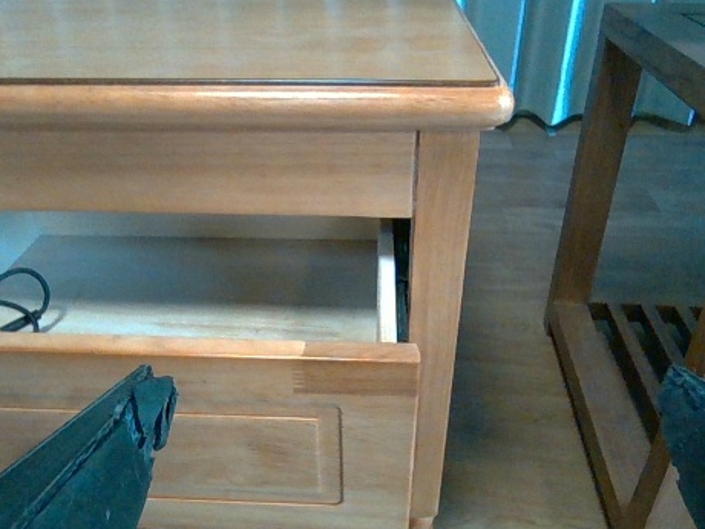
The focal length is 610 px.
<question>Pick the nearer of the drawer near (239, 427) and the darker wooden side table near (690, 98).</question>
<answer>The drawer is in front.</answer>
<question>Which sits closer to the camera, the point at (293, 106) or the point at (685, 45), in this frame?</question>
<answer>The point at (293, 106) sits closer.</answer>
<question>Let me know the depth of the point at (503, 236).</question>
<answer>I'd estimate 116.4 cm.</answer>
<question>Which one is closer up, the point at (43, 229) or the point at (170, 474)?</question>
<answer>That's the point at (170, 474).</answer>
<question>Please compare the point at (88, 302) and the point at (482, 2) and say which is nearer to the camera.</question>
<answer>It's the point at (88, 302).</answer>
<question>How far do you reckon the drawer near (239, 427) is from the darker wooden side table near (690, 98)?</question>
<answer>Roughly 41.9 cm.</answer>
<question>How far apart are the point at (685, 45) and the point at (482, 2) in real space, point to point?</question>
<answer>It comes to 105.7 cm.</answer>
